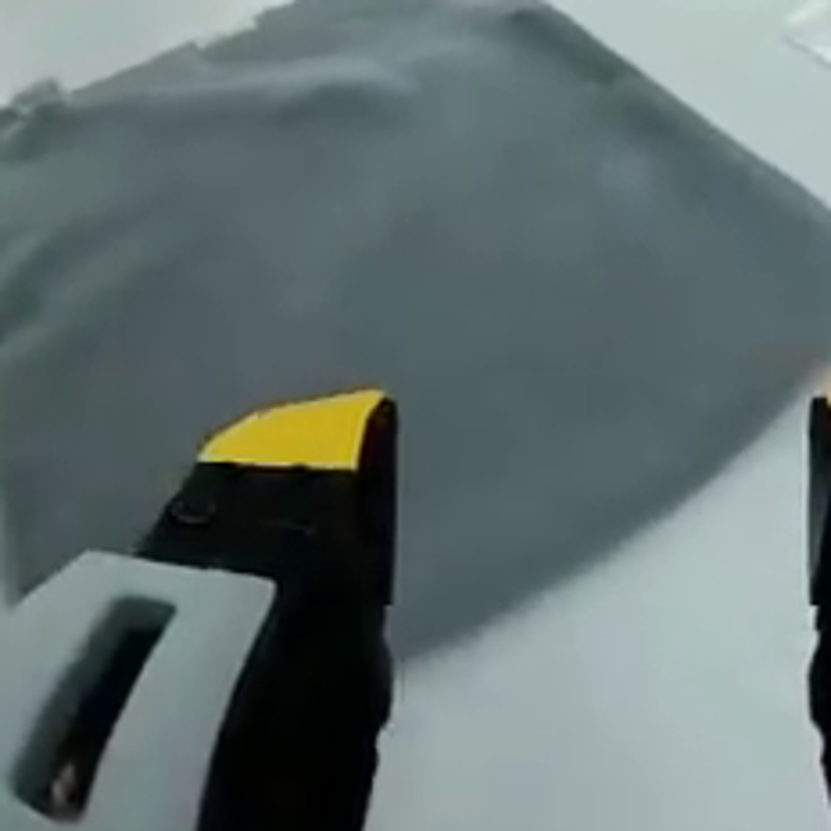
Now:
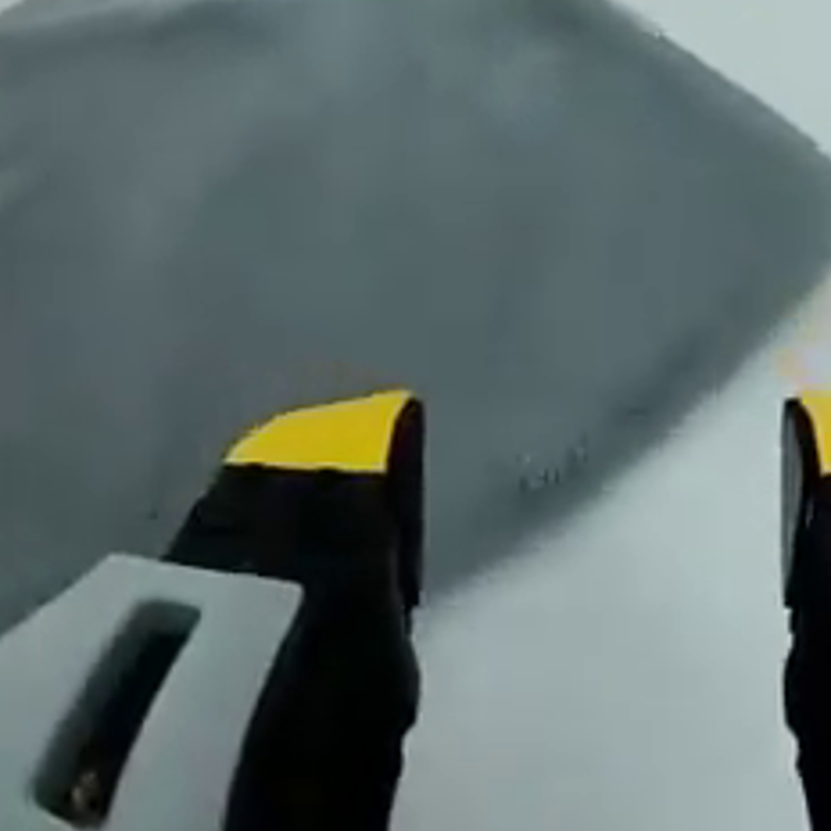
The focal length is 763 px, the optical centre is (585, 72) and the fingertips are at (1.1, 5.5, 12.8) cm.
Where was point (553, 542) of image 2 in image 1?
[585, 582]
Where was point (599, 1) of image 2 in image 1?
[678, 109]
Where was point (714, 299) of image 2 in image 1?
[756, 366]
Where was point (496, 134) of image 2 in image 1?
[584, 223]
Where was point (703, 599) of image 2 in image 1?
[725, 636]
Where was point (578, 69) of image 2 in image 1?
[661, 169]
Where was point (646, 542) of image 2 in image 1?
[675, 582]
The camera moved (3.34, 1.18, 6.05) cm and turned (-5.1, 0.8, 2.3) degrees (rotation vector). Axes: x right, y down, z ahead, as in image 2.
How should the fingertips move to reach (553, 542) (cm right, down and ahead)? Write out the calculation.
Same point in image 1: (585, 582)
Lens distortion: too large to triangulate
Depth by eye ≈ 16.1 cm
Right of the camera ≈ -0.8 cm
Down from the camera ≈ 11.5 cm
Offset = (right, down, depth) - fingertips = (-0.8, 11.5, 16.1) - (1.1, 5.5, 12.8) = (-1.9, 6.0, 3.3) cm
Between the fingers? no
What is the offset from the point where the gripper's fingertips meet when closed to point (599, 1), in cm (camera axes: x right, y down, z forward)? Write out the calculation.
Same point in image 1: (678, 109)
Lens distortion: small
Without the rotation = (678, 109) rotated by (5.1, -0.8, -2.3) degrees = (667, 38)
Shift in x = 667 - 599 = 68 px
Pixels from centre = 667 - 585 = 82 px
Depth = (focal length * move right - pixels from centre * move ahead) / shift = (763 * 3.34 - 82 * 6.05) / 68 = (2548.42 - 496.1) / 68 = 2052.32 / 68 = 30.2 cm
Right of the camera = (x - centre x) * depth / focal length = (599 - 585) * 30.2 / 763 = 0.6 cm
Down from the camera = (y - centre y) * depth / focal length = (1 - 72) * 30.2 / 763 = -2.8 cm
Offset = (right, down, depth) - fingertips = (0.6, -2.8, 30.2) - (1.1, 5.5, 12.8) = (-0.5, -8.3, 17.4) cm
Between the fingers? no
